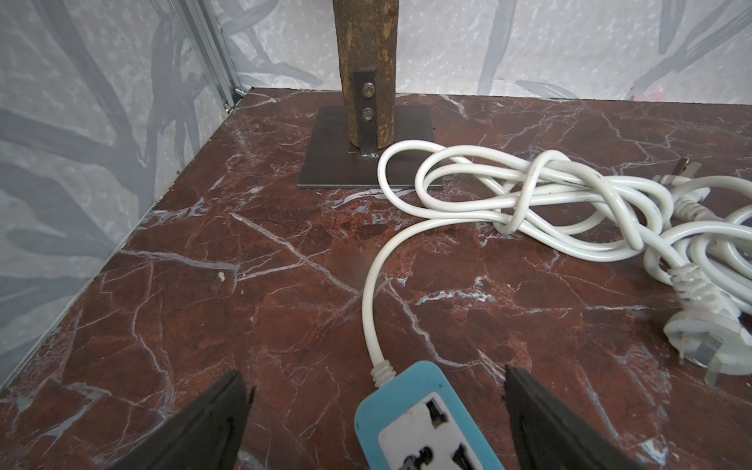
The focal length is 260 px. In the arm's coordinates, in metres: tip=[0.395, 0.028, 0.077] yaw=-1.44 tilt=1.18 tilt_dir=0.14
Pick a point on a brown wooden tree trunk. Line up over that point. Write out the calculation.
Brown wooden tree trunk: at (366, 61)
Where the gripper would land: (375, 404)
Offset right in the image ≈ -0.007 m
Offset up in the image ≈ 0.218 m
Image right, in the arm's axes = (cos(yaw), sin(yaw)) = (cos(-1.44), sin(-1.44)) = (0.130, -0.991)
Image up, in the arm's axes = (-sin(yaw), cos(yaw)) = (0.991, 0.130)
Move = offset right × image right + offset up × image up = -0.007 × (0.130, -0.991) + 0.218 × (0.991, 0.130) = (0.215, 0.035) m
Goal = tip + move = (0.395, 0.028) + (0.215, 0.035) = (0.610, 0.063) m
Length of the move = √(0.215² + 0.035²) = 0.218 m
Lined up to begin with (within 0.02 m)? 0.218 ≥ 0.02, so no
